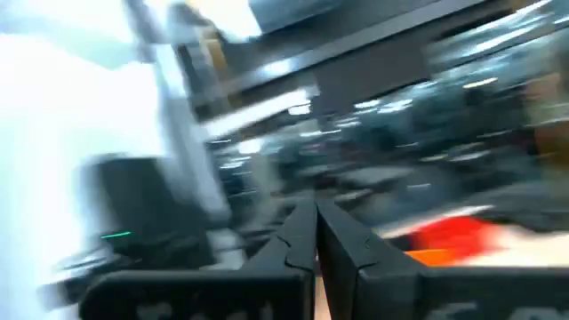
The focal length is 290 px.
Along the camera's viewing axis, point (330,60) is 3.22 metres out.
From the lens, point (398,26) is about 3.16 metres away.
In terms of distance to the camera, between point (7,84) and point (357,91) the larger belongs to point (357,91).
